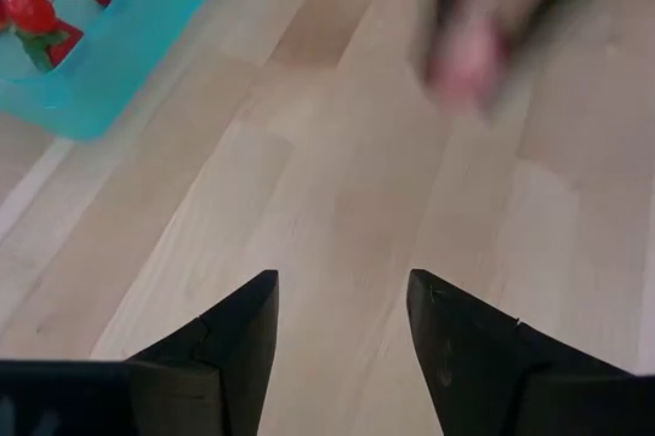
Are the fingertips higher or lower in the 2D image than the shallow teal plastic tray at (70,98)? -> The fingertips are lower in the 2D image.
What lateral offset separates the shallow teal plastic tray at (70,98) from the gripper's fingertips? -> 13.1 centimeters left, more or less.
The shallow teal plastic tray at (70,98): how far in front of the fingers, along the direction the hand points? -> Something like 11.9 centimeters.
